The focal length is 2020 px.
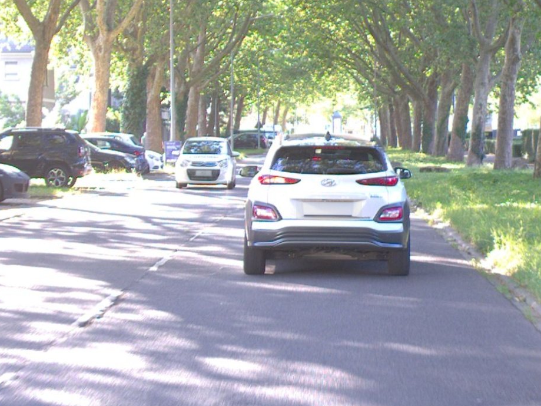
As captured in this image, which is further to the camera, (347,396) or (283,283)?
(283,283)

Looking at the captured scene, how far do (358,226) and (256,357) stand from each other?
6630mm

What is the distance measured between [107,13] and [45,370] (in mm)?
66421

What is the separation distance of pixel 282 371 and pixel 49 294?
607 cm

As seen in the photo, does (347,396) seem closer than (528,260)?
Yes

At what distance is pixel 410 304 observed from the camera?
18813 mm

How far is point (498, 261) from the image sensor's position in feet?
83.3

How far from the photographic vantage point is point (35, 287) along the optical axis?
65.8 ft

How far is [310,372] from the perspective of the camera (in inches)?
538

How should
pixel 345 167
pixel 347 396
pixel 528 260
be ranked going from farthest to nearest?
pixel 528 260
pixel 345 167
pixel 347 396

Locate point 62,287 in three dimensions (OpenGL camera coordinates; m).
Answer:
(-2.07, -0.83, -20.18)

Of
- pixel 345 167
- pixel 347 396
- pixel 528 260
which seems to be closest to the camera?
pixel 347 396

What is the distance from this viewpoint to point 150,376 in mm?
13089

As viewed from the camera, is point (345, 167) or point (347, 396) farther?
point (345, 167)

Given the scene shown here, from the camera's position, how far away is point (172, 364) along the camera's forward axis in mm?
13910

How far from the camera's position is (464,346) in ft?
50.1

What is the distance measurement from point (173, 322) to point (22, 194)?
2542cm

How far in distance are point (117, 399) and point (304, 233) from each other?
8.97 metres

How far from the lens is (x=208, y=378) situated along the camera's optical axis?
520 inches

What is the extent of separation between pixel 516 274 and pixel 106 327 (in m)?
7.50

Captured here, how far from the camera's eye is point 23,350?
1458 centimetres

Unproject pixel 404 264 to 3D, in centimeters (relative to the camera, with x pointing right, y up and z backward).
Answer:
(141, -65, -2128)

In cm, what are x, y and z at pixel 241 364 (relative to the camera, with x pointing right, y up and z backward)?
(-20, -110, -1393)
